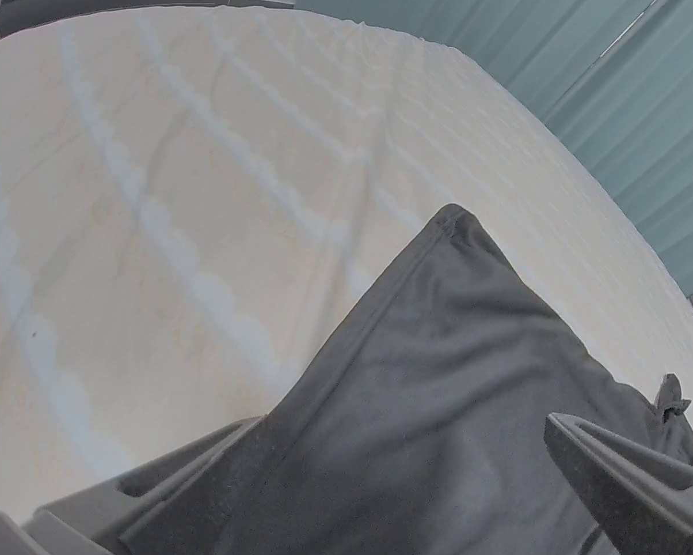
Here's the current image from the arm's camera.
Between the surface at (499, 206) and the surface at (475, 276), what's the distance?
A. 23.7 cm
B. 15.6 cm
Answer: B.
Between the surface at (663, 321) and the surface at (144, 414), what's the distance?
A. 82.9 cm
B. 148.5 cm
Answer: A.
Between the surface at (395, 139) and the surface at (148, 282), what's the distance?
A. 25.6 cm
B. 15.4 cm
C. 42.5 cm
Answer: A.
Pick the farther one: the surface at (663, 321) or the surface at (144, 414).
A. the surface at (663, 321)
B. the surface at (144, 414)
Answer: A.
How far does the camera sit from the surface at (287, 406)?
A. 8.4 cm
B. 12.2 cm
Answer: B.
